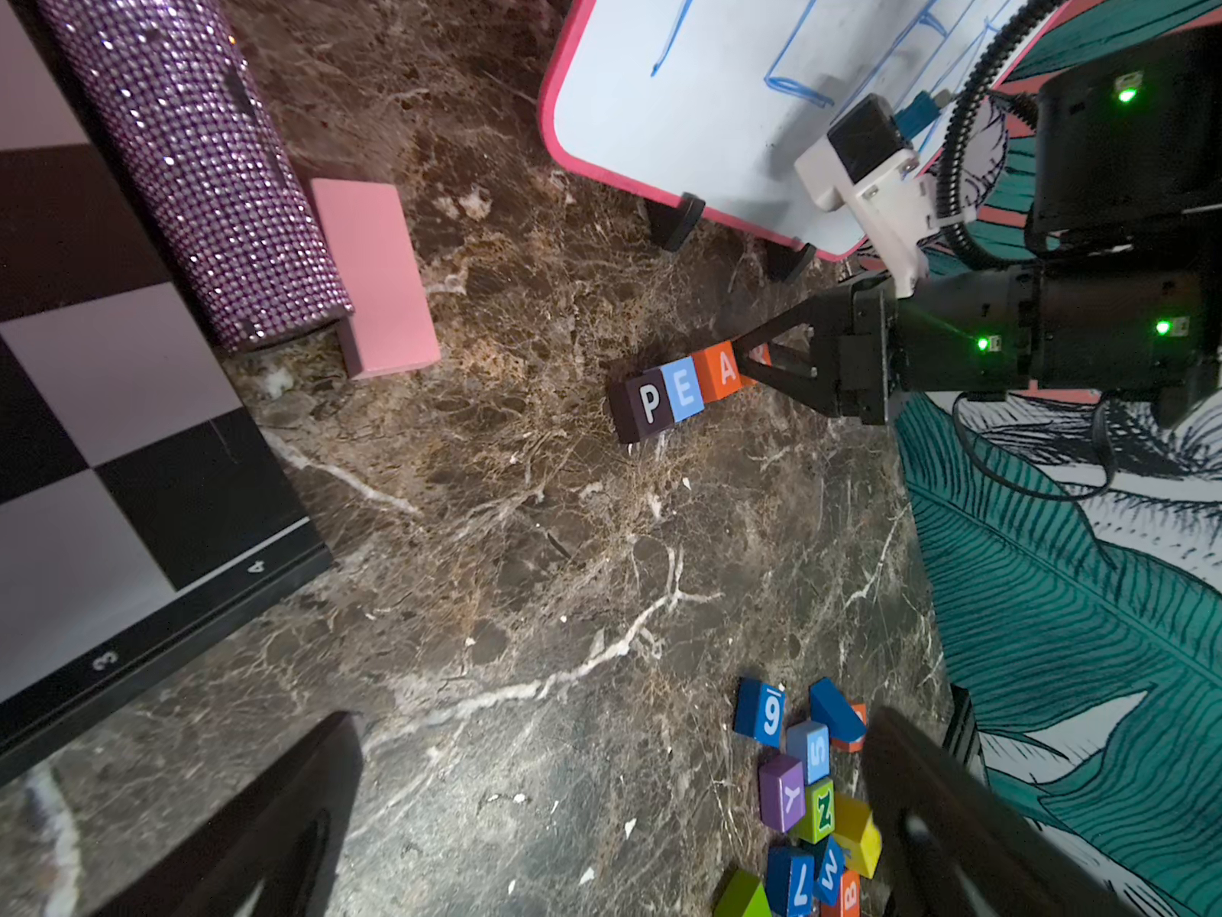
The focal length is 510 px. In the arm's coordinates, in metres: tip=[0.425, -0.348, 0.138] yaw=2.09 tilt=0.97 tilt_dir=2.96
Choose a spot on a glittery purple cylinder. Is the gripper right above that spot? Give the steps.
Glittery purple cylinder: at (156, 59)
Where the gripper would land: (379, 658)
Offset right in the image ≈ -0.080 m
Offset up in the image ≈ 0.139 m
Image right, in the arm's axes = (cos(yaw), sin(yaw)) = (cos(2.09), sin(2.09)) = (-0.496, 0.868)
Image up, in the arm's axes = (-sin(yaw), cos(yaw)) = (-0.868, -0.496)
Move = offset right × image right + offset up × image up = -0.080 × (-0.496, 0.868) + 0.139 × (-0.868, -0.496) = (-0.081, -0.138) m
New position = tip + move = (0.425, -0.348) + (-0.081, -0.138) = (0.344, -0.486) m
Length of the move = √((-0.081)² + (-0.138)²) = 0.160 m
Lined up (within 0.02 m)? 0.160 ≥ 0.02, so no
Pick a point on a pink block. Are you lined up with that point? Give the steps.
Pink block: at (389, 341)
Where the gripper would land: (379, 658)
Offset right in the image ≈ -0.012 m
Offset up in the image ≈ 0.099 m
Image right, in the arm's axes = (cos(yaw), sin(yaw)) = (cos(2.09), sin(2.09)) = (-0.496, 0.868)
Image up, in the arm's axes = (-sin(yaw), cos(yaw)) = (-0.868, -0.496)
Move = offset right × image right + offset up × image up = -0.012 × (-0.496, 0.868) + 0.099 × (-0.868, -0.496) = (-0.080, -0.060) m
New position = tip + move = (0.425, -0.348) + (-0.080, -0.060) = (0.345, -0.408) m
Length of the move = √((-0.080)² + (-0.060)²) = 0.100 m
Lined up (within 0.02 m)? 0.100 ≥ 0.02, so no
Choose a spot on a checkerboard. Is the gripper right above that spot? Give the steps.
Checkerboard: at (99, 526)
Where the gripper would land: (379, 658)
Offset right in the image ≈ -0.075 m
Offset up in the image ≈ 0.037 m
Image right, in the arm's axes = (cos(yaw), sin(yaw)) = (cos(2.09), sin(2.09)) = (-0.496, 0.868)
Image up, in the arm's axes = (-sin(yaw), cos(yaw)) = (-0.868, -0.496)
Move = offset right × image right + offset up × image up = -0.075 × (-0.496, 0.868) + 0.037 × (-0.868, -0.496) = (0.005, -0.083) m
New position = tip + move = (0.425, -0.348) + (0.005, -0.083) = (0.430, -0.431) m
Length of the move = √(0.005² + (-0.083)²) = 0.083 m
Lined up (within 0.02 m)? 0.083 ≥ 0.02, so no
